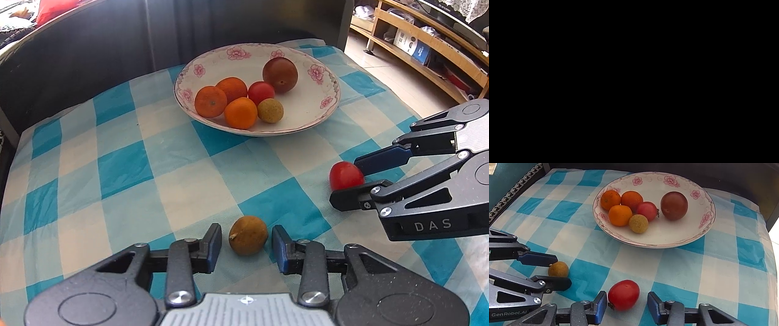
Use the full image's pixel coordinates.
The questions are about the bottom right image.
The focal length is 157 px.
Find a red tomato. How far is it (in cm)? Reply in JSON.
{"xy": [623, 295], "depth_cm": 12.9}
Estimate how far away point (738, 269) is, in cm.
16.9
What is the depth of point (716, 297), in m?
0.15
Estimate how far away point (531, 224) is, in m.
0.25
